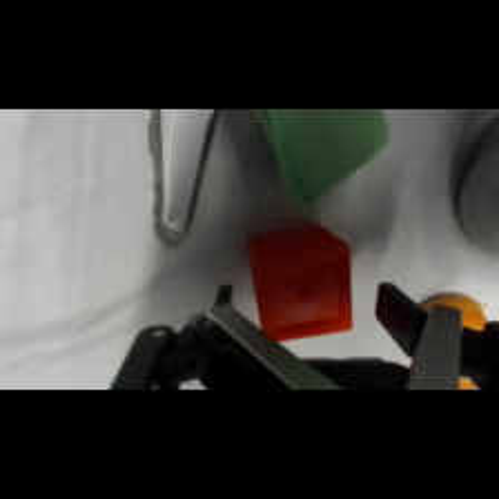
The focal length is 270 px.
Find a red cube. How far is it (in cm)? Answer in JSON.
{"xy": [299, 279], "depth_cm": 15.6}
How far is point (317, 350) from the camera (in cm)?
23.0
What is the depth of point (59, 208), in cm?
18.0
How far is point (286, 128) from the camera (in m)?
0.114
